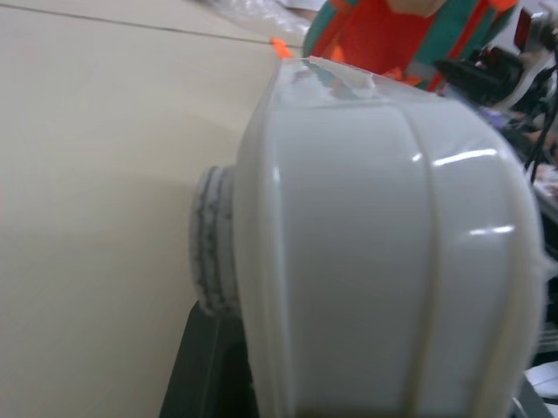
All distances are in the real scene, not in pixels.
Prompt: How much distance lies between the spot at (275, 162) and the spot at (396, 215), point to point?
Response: 2 cm

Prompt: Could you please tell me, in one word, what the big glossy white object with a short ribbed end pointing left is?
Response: Bottle

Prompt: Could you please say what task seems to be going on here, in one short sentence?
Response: A white plastic container seems to be being picked up or handled.

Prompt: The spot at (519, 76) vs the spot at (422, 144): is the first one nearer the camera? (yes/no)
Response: no

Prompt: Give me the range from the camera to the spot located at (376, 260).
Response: 5 cm

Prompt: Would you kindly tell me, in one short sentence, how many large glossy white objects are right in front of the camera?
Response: There is one large glossy white object in front of the camera.

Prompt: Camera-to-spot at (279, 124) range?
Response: 6 cm

